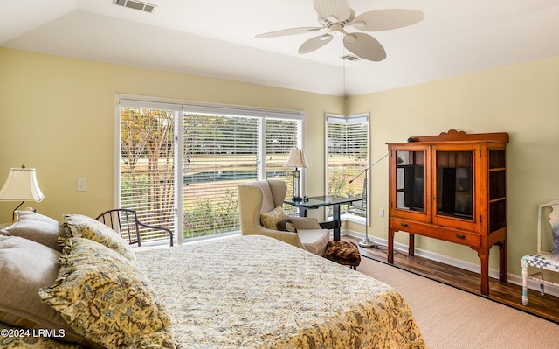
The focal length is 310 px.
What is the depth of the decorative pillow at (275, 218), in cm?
360.4
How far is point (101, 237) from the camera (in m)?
1.66
